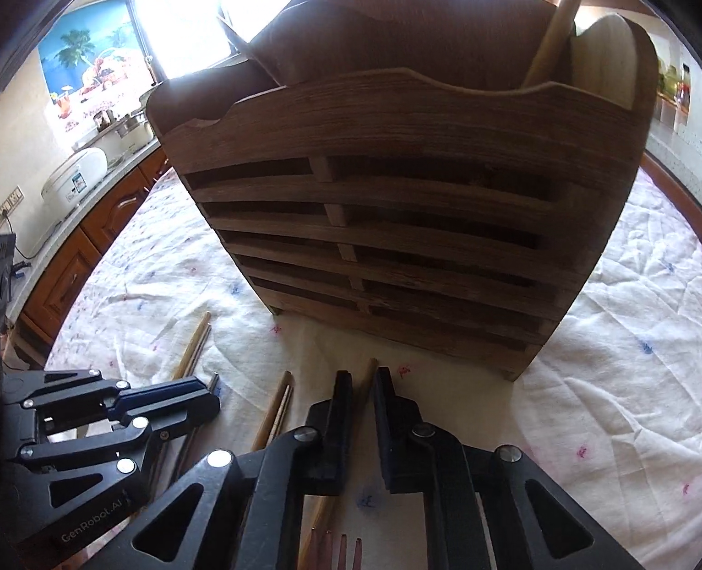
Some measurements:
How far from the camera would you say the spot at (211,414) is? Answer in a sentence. Along the camera's viewing axis, the spot at (211,414) is 12.4 cm out.
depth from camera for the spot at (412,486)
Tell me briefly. The spot at (412,486) sits 6.2 cm from the camera.
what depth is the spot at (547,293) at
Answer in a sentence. As far as I can tell, the spot at (547,293) is 6.7 cm from the camera.
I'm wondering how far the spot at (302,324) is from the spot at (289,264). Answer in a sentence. The direct distance between the spot at (289,264) and the spot at (302,324) works out to 4.9 cm.
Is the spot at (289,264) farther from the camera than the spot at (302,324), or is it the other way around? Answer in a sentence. Of the spot at (289,264) and the spot at (302,324), the camera is farther from the spot at (302,324).
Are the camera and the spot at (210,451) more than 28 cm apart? no
